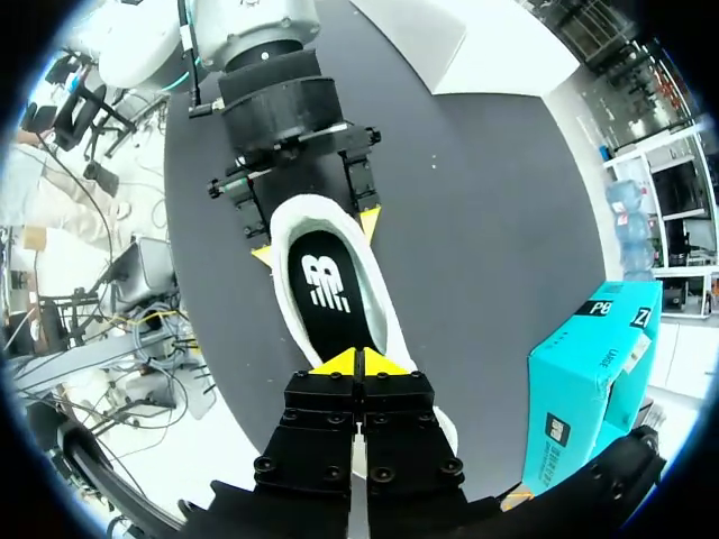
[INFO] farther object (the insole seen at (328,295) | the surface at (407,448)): the insole seen at (328,295)
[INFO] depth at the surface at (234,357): 23.7cm
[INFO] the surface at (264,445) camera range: 23.4cm
